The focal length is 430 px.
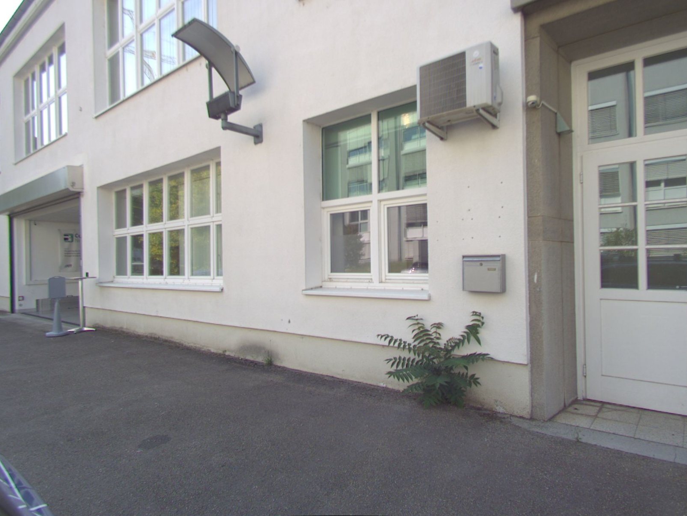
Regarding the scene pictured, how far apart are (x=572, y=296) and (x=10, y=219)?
55.2 feet

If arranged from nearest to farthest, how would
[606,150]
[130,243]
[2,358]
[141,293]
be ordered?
[606,150] < [2,358] < [141,293] < [130,243]

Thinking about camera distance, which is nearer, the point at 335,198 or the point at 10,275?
the point at 335,198

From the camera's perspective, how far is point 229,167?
249 inches

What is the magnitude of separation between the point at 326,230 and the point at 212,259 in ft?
10.2

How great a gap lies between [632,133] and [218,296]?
5.50 m

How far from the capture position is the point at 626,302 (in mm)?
3905

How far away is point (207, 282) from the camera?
7232 millimetres

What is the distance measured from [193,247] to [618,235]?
6.40m

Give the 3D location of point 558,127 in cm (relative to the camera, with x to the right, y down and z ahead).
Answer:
(187, -110, 372)

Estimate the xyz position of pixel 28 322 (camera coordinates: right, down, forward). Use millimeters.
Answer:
(-8932, 1780, 12113)

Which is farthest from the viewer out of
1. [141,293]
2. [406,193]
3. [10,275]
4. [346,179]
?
[10,275]

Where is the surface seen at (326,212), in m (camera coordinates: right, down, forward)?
(-0.22, -0.58, 5.63)

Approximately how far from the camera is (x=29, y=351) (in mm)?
7271

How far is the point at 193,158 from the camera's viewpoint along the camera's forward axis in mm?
7269

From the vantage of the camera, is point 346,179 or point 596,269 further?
point 346,179

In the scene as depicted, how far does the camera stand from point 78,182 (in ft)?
32.9

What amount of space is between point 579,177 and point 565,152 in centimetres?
49

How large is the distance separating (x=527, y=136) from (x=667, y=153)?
4.14 feet

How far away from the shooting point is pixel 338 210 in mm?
5518

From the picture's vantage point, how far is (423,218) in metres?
8.38

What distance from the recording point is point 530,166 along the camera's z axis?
363cm

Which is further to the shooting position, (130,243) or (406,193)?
(130,243)
